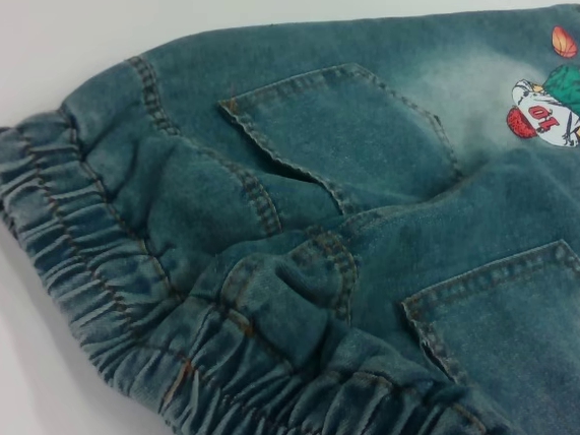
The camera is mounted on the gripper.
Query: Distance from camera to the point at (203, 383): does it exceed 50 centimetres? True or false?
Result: false
